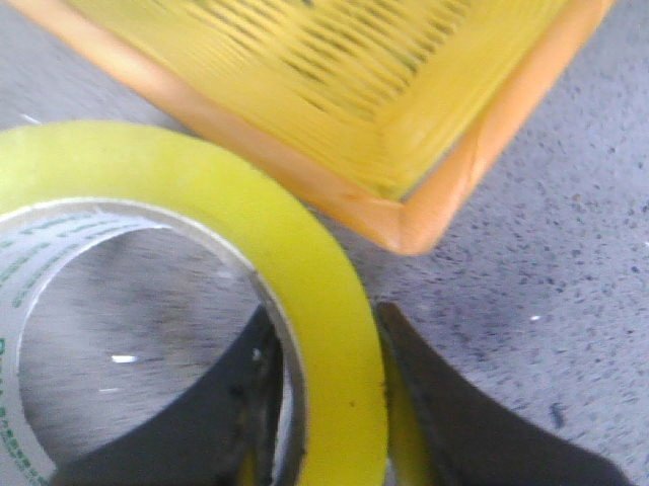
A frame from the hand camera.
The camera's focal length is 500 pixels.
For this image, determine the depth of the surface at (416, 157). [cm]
14.5 cm.

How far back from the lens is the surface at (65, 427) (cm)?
20.4 cm from the camera.

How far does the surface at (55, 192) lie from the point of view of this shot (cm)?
8.8 cm.

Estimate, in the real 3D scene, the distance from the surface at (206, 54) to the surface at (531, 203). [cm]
They're about 13.7 cm apart.

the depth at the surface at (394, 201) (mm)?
Estimated at 140 mm.

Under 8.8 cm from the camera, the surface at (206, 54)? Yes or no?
no

